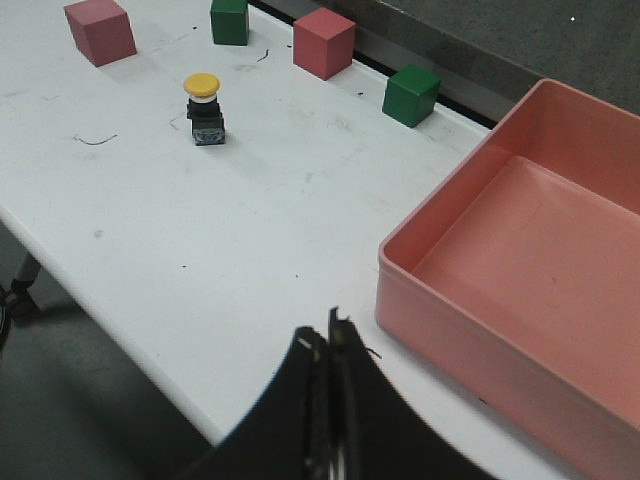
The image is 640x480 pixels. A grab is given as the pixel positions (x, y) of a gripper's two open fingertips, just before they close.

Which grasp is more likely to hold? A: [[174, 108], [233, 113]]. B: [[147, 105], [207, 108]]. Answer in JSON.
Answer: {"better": "A", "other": "finger_hits_object"}

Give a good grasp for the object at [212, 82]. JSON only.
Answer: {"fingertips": [[178, 109], [232, 103]]}

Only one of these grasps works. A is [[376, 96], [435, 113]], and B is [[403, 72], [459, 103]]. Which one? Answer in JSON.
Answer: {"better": "A", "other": "slips"}

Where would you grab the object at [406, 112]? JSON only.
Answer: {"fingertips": [[384, 84], [439, 115]]}

